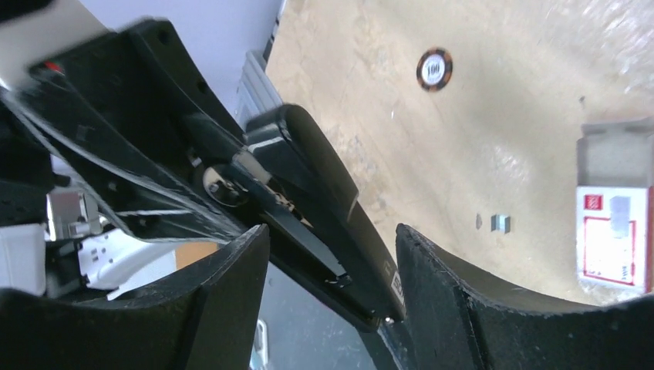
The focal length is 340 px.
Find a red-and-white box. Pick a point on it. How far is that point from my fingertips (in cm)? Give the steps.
Where the fingertips would meet: at (328, 249), depth ~ 14.8 cm
Red-and-white box: at (614, 208), depth ~ 21.3 cm
Ahead = object depth - fingertip depth = 21.3 - 14.8 = 6.5 cm
Right of the fingertips ~ 18.3 cm
Down from the fingertips ~ -1.4 cm
Straight-line distance = sqrt(ahead**2 + right**2 + down**2) = sqrt(6.5**2 + 18.3**2 + (-1.4)**2) = 19.5 cm
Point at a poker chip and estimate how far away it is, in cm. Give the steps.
Pixel: (434, 65)
Edge pixels: (434, 48), (434, 91)
Apparent span = 91 - 48 = 43 px
Actual span ~ 4.0 cm
Distance = focal length * actual span / apparent span = 340 * 4.0 / 43 = 31.6 cm
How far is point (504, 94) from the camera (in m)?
0.272
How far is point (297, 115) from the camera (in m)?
0.153
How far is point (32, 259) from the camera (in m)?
0.331
